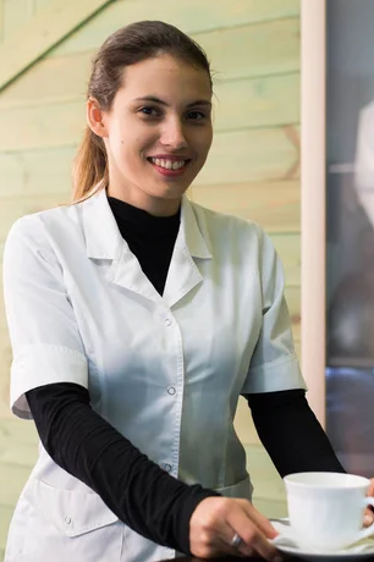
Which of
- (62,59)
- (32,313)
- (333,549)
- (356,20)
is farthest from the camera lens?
(62,59)

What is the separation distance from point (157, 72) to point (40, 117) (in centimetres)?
157

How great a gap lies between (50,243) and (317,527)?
2.20 feet

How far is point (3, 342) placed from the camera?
325 cm

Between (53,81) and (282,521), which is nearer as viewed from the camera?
(282,521)

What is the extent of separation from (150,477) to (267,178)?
1531 mm

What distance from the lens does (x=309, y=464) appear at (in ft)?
5.24

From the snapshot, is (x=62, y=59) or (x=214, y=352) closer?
(x=214, y=352)

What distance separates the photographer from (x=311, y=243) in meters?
2.33

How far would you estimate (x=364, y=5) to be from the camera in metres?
2.32

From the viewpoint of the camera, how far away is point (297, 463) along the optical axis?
5.31ft

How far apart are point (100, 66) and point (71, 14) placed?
1.42 metres

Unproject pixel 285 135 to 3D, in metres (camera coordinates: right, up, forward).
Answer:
(0.25, 0.38, 2.69)

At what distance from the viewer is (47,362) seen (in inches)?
58.7

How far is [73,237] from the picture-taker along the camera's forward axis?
5.49 feet

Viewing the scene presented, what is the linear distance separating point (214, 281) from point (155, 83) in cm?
34

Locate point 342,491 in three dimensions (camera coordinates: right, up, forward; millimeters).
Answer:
(175, -237, 1174)

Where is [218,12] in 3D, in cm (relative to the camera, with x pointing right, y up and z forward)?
(8, 72, 281)

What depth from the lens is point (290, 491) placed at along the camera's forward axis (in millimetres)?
1209

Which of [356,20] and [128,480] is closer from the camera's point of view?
[128,480]

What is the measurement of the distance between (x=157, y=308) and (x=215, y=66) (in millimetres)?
1306

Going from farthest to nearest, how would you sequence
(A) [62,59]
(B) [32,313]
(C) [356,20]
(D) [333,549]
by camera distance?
1. (A) [62,59]
2. (C) [356,20]
3. (B) [32,313]
4. (D) [333,549]

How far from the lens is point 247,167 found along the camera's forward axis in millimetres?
2755
